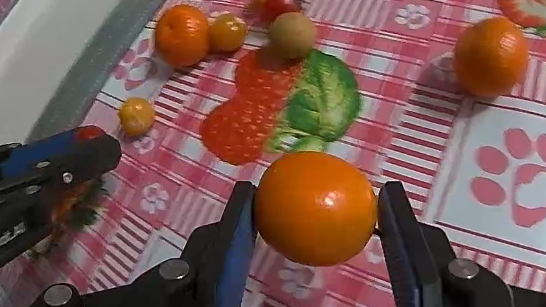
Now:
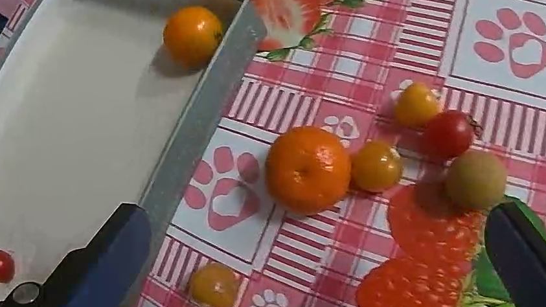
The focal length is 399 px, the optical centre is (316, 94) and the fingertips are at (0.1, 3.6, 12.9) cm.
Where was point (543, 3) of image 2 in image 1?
out of view
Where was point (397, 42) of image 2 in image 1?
out of view
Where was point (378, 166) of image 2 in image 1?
[224, 29]
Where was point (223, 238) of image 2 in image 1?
[130, 94]
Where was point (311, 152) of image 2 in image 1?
[180, 21]
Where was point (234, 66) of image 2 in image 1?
out of view
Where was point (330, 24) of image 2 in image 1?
out of view
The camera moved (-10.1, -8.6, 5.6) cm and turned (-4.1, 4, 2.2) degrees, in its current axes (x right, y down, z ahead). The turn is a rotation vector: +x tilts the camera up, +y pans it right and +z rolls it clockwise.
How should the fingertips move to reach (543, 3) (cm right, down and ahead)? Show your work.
Same point in image 1: out of view, so can't triangulate
Estimated depth ≈ 20.3 cm
Right of the camera ≈ 13.3 cm
Down from the camera ≈ -5.3 cm
From the fingertips = (right, down, depth) − fingertips = (13.3, -5.3, 20.3) − (0.1, 3.6, 12.9) = (13.2, -8.9, 7.4) cm
Is that point where the fingertips would close? no
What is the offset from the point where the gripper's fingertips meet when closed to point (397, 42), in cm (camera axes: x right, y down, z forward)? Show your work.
Same point in image 1: out of view, so can't triangulate
Estimated depth ≈ 21.6 cm
Right of the camera = (x − centre x) × depth / focal length = (397 − 316) × 21.6 / 399 = 4.4 cm
Down from the camera = (y − centre y) × depth / focal length = (42 − 94) × 21.6 / 399 = -2.8 cm
From the fingertips = (right, down, depth) − fingertips = (4.4, -2.8, 21.6) − (0.1, 3.6, 12.9) = (4.3, -6.4, 8.7) cm
Is that point where the fingertips would close? no
